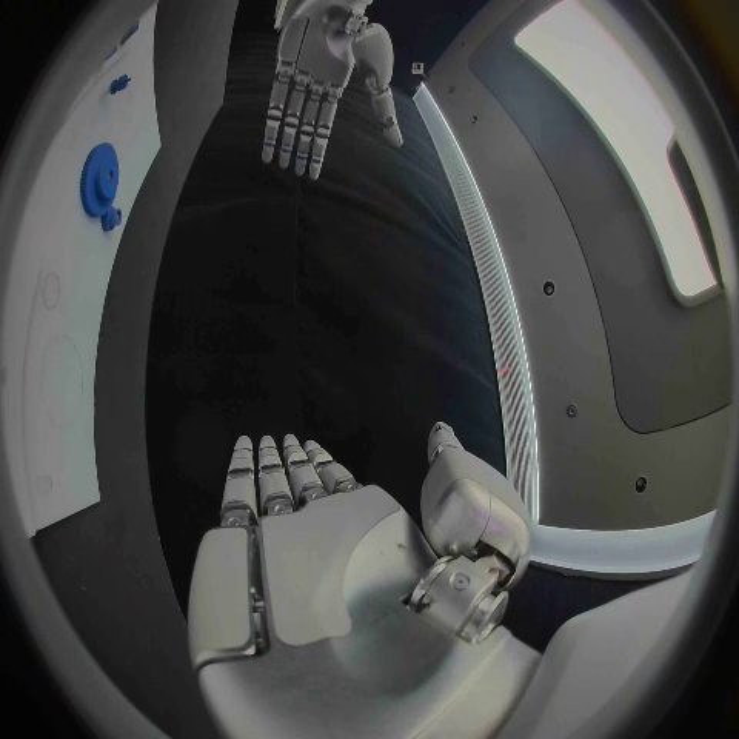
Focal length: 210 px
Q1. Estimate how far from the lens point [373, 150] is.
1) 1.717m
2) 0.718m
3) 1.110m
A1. 3

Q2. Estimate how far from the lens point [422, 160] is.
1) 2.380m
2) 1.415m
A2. 2

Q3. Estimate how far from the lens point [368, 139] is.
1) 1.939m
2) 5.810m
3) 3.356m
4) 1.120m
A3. 4

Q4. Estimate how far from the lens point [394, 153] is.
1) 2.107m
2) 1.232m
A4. 2

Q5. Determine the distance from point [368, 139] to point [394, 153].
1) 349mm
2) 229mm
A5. 2

